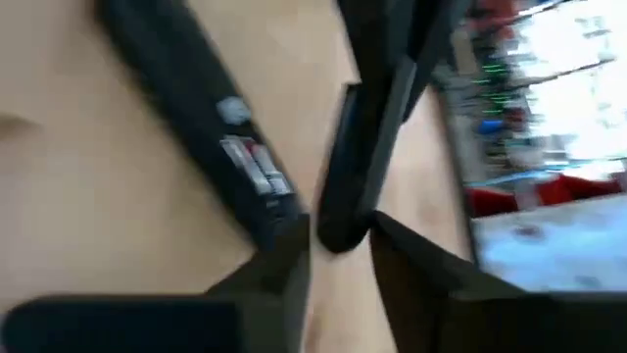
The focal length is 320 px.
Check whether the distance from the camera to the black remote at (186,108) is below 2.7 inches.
no
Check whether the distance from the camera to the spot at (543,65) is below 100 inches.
no
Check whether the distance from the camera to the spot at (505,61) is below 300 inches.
yes
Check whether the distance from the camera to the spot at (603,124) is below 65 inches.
no
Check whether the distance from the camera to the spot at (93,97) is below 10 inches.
yes
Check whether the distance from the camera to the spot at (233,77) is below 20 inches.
yes
